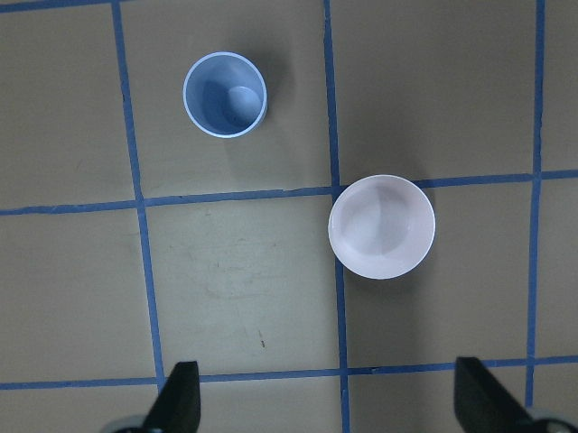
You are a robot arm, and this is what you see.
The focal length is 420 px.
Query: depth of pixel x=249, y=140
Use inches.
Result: Approximately 19.2in
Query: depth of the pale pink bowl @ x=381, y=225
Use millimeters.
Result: Approximately 482mm
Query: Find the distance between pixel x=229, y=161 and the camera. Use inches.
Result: Approximately 19.3in
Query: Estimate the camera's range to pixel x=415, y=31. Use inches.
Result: Approximately 18.5in
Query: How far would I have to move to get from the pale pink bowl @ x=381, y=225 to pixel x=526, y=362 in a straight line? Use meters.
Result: Approximately 0.248m
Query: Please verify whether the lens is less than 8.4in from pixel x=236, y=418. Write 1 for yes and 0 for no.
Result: 0
